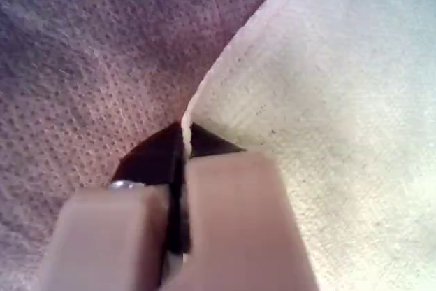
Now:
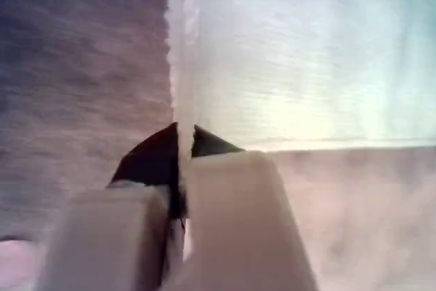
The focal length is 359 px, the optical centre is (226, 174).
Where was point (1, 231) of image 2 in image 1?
out of view
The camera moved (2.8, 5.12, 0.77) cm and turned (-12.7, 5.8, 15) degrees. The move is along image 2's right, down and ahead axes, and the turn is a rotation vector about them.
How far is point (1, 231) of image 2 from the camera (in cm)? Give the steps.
In image 1: out of view, so can't triangulate
Estimated depth: about 11.7 cm
